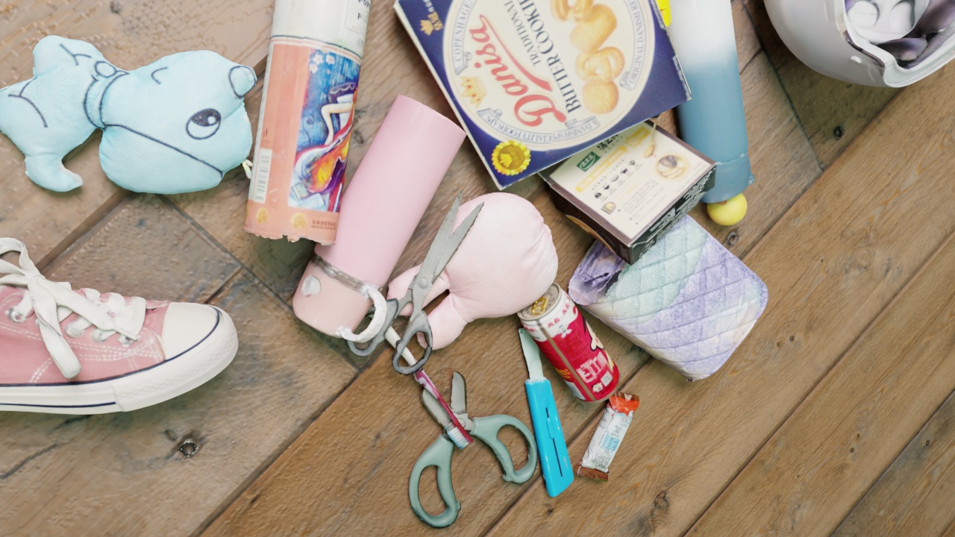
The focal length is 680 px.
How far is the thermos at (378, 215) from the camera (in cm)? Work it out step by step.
Edges: (433, 109), (314, 329)
Physical span across the line of sight ≈ 20.4 cm
Span in pixels = √((433 - 314)² + (329 - 109)²) = 250 px
Depth = focal length · physical span / span in pixels = 680 · 20.4 / 250 = 55.5 cm
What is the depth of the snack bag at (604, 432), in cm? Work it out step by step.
Edges: (625, 392), (589, 478)
Physical span across the line of sight ≈ 10.3 cm
Span in pixels = √((625 - 589)² + (478 - 392)²) = 93 px
Depth = focal length · physical span / span in pixels = 680 · 10.3 / 93 = 75.3 cm
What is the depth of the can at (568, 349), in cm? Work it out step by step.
Edges: (537, 300), (610, 396)
Physical span across the line of sight ≈ 12.1 cm
Span in pixels = √((610 - 537)² + (396 - 300)²) = 121 px
Depth = focal length · physical span / span in pixels = 680 · 12.1 / 121 = 68.0 cm
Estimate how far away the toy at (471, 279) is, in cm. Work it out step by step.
Edges: (428, 319), (544, 219)
Physical span across the line of sight ≈ 13.9 cm
Span in pixels = √((544 - 428)² + (319 - 219)²) = 153 px
Depth = focal length · physical span / span in pixels = 680 · 13.9 / 153 = 61.8 cm
